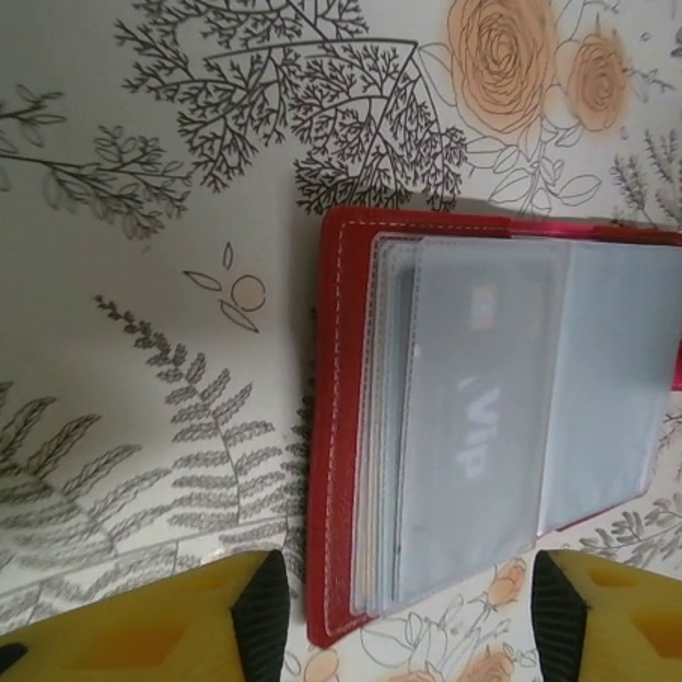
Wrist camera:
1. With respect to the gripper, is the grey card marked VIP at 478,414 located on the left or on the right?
right
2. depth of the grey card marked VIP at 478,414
around 6.1 in
